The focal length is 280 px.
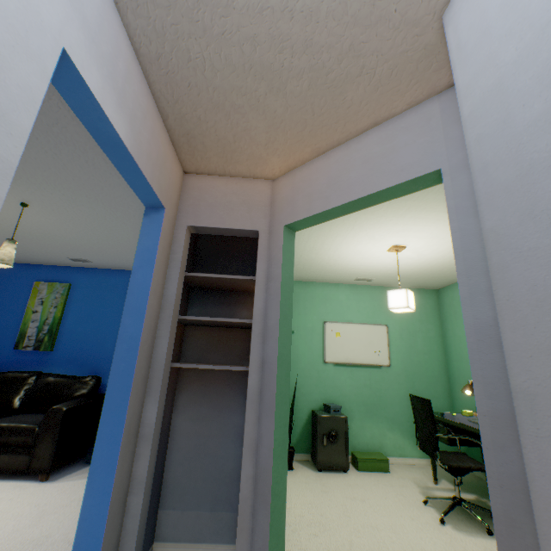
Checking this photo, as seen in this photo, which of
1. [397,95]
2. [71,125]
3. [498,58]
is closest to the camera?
[498,58]

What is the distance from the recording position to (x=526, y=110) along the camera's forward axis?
65 cm

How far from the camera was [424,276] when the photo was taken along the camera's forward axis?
3914mm

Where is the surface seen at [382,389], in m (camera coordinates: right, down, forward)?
(1.57, 1.67, 4.02)

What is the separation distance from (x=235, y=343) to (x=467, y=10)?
2.15 m

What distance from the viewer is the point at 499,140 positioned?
72cm

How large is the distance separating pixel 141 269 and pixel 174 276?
23cm

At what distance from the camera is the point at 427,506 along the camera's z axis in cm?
264

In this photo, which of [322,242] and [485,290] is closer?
[485,290]

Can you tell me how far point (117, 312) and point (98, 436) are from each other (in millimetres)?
3244

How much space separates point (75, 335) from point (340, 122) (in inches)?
176

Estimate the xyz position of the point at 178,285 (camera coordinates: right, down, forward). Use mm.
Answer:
(-616, 63, 1752)

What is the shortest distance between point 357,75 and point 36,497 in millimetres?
3972

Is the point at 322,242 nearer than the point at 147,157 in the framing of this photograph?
No

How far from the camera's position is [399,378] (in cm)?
408

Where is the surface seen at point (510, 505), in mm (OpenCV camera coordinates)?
(697, 684, 818)

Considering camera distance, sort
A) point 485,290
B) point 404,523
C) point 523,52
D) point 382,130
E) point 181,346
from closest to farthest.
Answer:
point 523,52 → point 485,290 → point 382,130 → point 181,346 → point 404,523

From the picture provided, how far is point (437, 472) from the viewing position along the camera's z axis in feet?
11.6

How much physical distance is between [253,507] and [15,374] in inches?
155

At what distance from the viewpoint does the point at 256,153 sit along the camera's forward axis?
5.70 ft

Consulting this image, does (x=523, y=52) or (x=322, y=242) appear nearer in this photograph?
(x=523, y=52)

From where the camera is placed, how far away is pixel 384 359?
13.6 ft

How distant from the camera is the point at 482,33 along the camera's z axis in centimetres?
81
